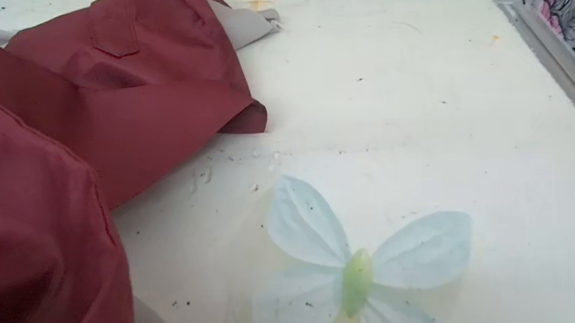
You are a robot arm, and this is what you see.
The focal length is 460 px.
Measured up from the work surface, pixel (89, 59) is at 3 centimetres.
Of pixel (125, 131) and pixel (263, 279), pixel (125, 131) is higher.
